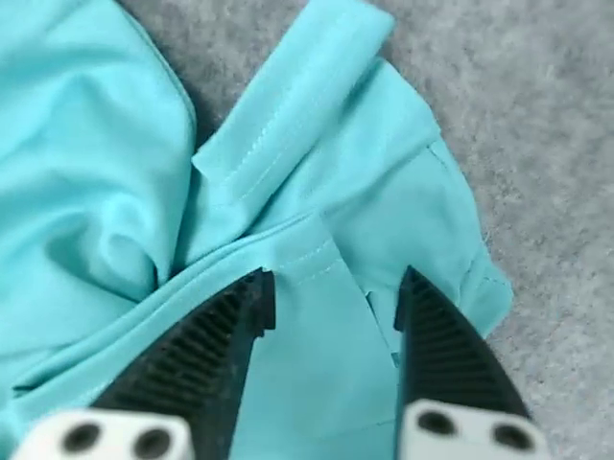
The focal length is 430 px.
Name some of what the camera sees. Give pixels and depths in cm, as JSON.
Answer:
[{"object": "teal shirt", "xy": [317, 183], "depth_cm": 13.3}]

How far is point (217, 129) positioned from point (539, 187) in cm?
11.5

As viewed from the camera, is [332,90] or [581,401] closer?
[332,90]

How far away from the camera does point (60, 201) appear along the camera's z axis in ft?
0.413

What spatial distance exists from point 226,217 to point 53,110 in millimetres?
55

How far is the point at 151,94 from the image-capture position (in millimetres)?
120

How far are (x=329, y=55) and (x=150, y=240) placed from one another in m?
0.074

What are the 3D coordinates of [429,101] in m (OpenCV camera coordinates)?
(0.041, -0.040, 0.141)

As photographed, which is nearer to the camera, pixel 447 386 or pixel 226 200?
pixel 447 386

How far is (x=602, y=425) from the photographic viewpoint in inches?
8.17

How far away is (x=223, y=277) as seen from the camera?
13.6cm

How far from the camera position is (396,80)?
12.8 centimetres

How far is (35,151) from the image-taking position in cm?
12.1

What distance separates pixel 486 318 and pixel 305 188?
0.085 metres

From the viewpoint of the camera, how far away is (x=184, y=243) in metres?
0.138

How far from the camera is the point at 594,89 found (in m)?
0.146

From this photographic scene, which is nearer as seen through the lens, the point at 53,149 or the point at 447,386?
the point at 447,386

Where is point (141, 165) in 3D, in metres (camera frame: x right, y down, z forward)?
(-0.045, -0.016, 0.122)
